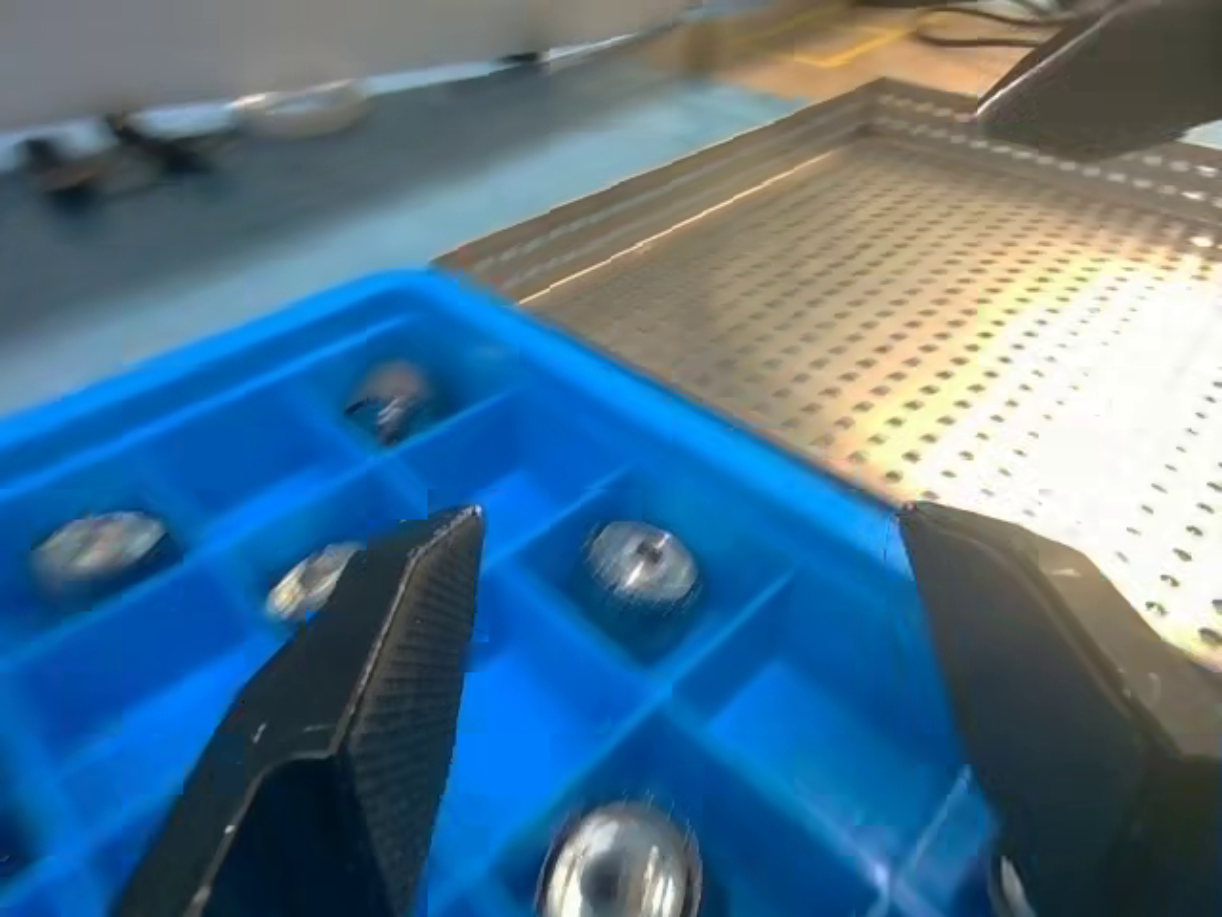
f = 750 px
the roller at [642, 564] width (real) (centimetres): 3.1
